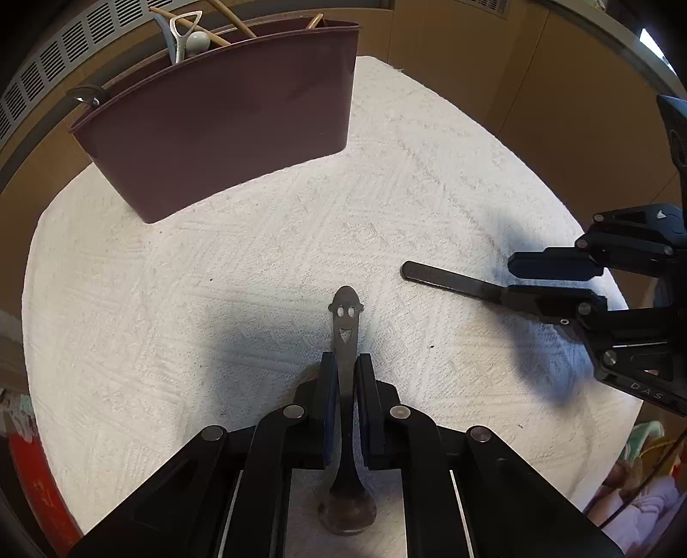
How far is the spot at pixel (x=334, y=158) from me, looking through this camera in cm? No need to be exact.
The spot at pixel (x=334, y=158) sits about 18 centimeters away.

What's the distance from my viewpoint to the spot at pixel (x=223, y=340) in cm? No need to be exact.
13 centimeters.

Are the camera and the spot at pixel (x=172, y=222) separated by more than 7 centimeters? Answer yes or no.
Yes.

